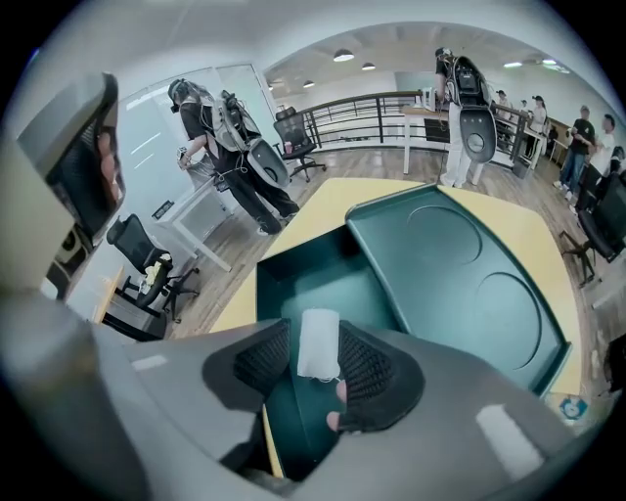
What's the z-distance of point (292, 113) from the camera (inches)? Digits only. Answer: 71
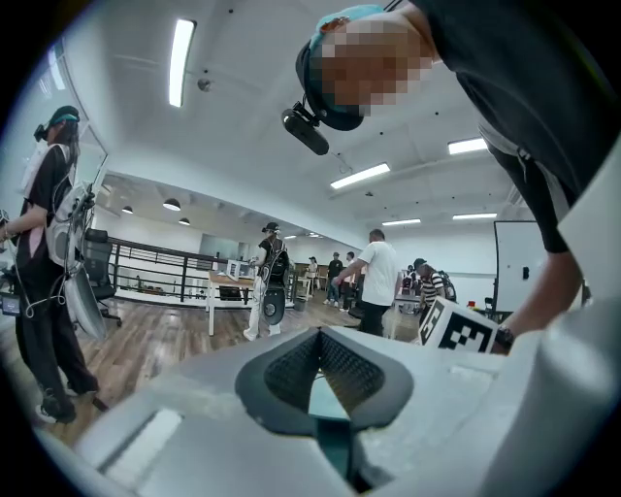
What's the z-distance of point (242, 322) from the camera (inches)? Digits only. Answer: 80
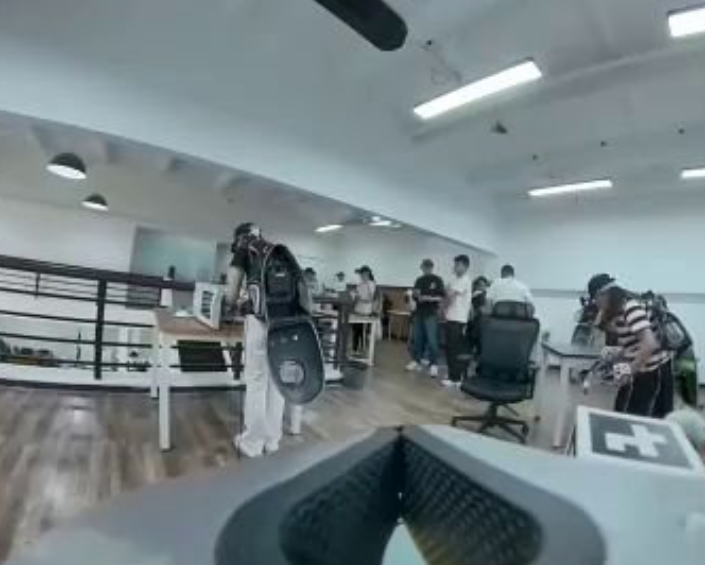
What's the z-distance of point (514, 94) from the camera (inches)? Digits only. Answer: 103
